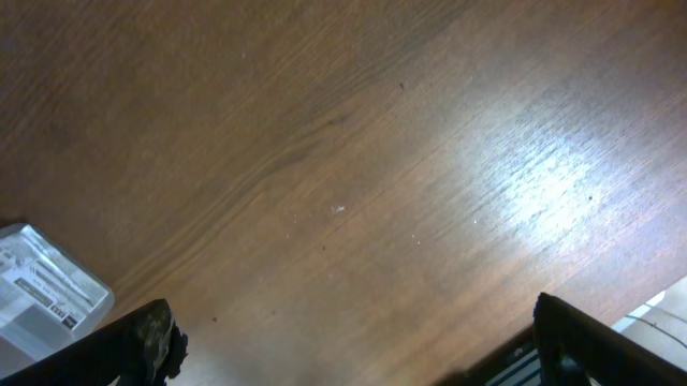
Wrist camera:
the spot at <467, 124> depth (from camera)	0.313 meters.
measured depth of the spot at <557, 149>	0.325 meters.
closest to lens, the spot at <523, 299> or the spot at <570, 349>	The spot at <570, 349>.
the spot at <467, 124> / the spot at <354, 302> distance	0.208 meters.
real distance the spot at <523, 299> to the spot at <86, 120>	0.457 meters.
camera-to-spot at <354, 302> distance	0.363 meters.
the spot at <86, 120> observed depth	0.293 meters.
range to the spot at <174, 295>	0.348 meters.
